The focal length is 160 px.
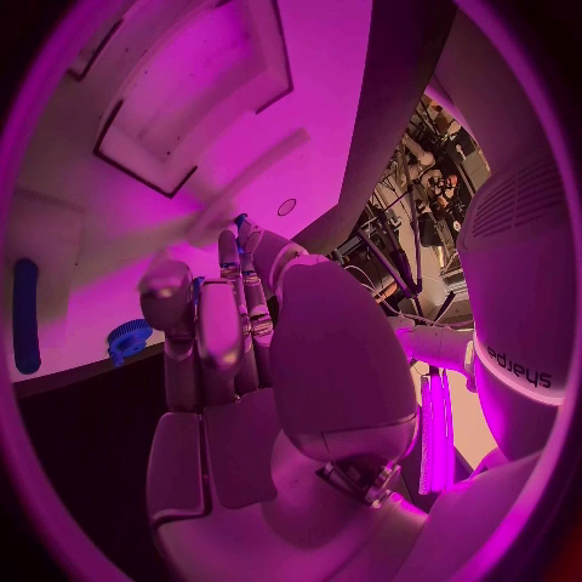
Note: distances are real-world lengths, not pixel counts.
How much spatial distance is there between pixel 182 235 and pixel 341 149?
0.156m

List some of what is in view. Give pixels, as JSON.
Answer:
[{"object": "gear", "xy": [127, 340]}]

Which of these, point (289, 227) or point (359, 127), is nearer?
point (359, 127)

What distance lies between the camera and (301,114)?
0.260 feet

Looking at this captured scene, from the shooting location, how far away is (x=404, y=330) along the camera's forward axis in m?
0.410

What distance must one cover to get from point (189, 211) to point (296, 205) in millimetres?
115

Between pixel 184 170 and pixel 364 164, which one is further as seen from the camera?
pixel 364 164

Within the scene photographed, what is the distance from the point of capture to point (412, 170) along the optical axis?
1.691 meters

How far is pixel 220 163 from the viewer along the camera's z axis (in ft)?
0.260

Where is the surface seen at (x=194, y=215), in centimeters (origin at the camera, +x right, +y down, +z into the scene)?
(-6.5, -4.3, 10.0)

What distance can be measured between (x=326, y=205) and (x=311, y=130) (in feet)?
0.470

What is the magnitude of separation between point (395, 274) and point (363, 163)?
540mm

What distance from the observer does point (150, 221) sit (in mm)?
78

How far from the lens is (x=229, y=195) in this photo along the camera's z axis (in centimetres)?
10.4

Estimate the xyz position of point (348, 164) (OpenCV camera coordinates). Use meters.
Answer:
(0.075, -0.123, 0.166)

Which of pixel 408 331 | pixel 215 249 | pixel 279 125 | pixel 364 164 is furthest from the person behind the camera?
pixel 408 331

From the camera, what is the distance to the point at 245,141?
77 millimetres

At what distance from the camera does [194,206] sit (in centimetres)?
9.4
